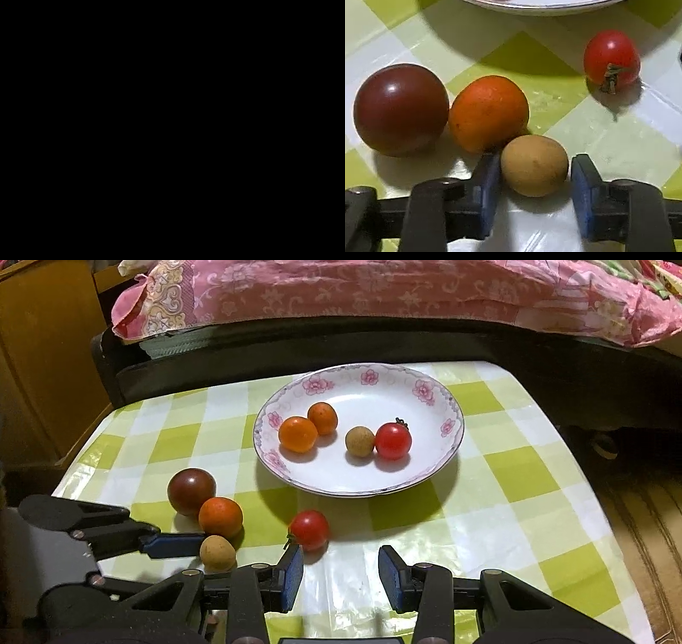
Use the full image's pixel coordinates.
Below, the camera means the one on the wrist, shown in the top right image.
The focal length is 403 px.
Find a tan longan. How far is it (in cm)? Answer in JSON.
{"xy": [533, 165], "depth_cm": 14.6}
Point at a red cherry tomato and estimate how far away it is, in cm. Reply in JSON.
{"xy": [611, 60], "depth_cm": 18.2}
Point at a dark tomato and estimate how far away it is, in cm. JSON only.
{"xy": [401, 108], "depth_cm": 15.3}
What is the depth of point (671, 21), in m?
0.22
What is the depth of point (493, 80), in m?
0.17
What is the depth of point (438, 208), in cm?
9.0
